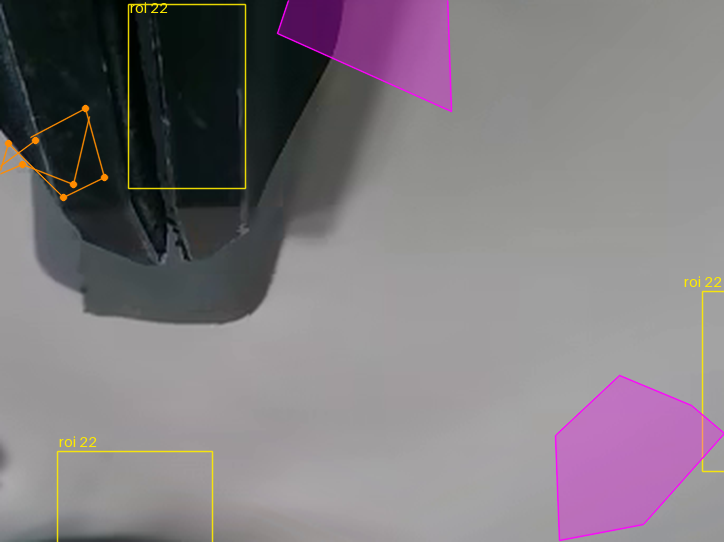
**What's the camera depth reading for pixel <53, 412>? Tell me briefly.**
Roughly 314mm.

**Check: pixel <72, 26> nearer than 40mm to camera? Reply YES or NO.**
NO

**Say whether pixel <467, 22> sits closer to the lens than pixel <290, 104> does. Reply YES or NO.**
NO

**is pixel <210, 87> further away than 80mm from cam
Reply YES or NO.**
NO

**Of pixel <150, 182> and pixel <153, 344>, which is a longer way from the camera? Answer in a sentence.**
Pixel <153, 344> is farther.

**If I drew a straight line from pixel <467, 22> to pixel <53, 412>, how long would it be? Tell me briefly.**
About 217mm, straight-line.

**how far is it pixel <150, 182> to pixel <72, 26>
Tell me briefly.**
About 18mm apart.

